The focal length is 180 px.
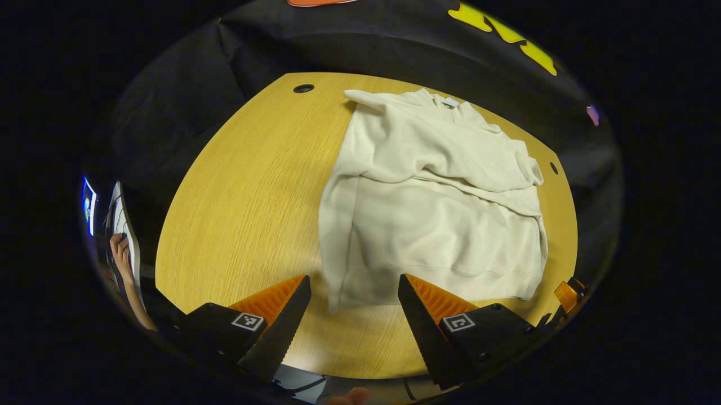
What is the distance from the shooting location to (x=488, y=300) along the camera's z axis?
171 millimetres

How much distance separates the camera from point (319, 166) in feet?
0.812

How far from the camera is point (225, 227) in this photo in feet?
0.681

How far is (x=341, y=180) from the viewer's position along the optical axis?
0.230m

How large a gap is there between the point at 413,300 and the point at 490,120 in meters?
0.548

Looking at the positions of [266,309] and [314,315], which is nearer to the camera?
[266,309]

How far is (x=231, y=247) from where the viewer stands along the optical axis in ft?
0.650

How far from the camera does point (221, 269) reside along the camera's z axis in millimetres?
184

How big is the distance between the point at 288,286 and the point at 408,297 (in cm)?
8.8

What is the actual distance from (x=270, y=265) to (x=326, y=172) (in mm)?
160

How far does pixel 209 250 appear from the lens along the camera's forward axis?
0.191 m

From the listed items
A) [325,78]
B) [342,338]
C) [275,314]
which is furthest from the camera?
[325,78]

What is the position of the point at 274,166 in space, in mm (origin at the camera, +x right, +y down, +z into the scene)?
(-128, -68, 248)

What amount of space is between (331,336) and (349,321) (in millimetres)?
35

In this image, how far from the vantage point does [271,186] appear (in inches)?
9.28

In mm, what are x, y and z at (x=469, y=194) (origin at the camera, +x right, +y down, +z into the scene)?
(167, -19, 234)

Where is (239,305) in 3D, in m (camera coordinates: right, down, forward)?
(-0.070, 0.066, 0.073)

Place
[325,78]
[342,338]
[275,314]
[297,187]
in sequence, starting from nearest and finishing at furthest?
[275,314] < [342,338] < [297,187] < [325,78]

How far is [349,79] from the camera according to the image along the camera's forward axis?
356 millimetres

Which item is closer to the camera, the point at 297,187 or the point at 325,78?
the point at 297,187

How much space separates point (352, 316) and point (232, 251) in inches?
7.22

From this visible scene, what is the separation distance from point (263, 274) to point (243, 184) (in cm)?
15.5

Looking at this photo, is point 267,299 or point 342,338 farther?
point 342,338
